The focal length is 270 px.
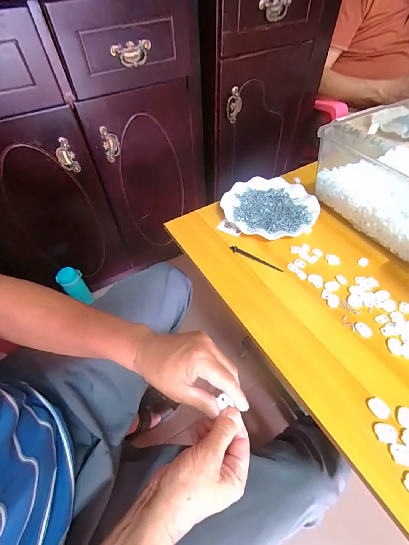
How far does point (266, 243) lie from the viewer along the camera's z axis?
512 millimetres

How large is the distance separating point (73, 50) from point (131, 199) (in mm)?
387

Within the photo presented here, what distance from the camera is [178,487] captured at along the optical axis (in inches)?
9.91

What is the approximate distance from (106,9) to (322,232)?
0.590 metres

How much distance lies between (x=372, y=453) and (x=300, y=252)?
1.004 feet

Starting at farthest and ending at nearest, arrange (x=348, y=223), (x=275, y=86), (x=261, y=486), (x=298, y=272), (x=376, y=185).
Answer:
(x=275, y=86) > (x=376, y=185) > (x=348, y=223) > (x=298, y=272) > (x=261, y=486)

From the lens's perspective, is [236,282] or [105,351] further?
[236,282]

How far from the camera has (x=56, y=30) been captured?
1.677ft

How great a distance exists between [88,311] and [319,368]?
317 mm

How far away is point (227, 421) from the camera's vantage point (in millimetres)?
298

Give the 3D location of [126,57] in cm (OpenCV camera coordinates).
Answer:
(-16.6, -46.0, 58.2)

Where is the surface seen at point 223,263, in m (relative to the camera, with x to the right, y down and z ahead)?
(0.034, -0.015, 0.486)

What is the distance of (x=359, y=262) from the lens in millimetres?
474

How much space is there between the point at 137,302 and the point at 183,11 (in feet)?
2.032

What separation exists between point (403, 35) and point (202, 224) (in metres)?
0.981

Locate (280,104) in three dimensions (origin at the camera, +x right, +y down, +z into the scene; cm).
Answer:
(25.1, -55.6, 90.0)

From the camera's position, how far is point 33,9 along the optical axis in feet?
1.580

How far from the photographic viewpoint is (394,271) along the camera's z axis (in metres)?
0.465

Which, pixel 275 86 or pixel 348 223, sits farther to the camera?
pixel 275 86

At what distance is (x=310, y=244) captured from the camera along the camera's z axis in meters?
0.501

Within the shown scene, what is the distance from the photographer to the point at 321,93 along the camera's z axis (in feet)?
2.972

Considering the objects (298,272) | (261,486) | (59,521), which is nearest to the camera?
(59,521)

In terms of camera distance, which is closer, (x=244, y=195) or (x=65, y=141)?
(x=244, y=195)
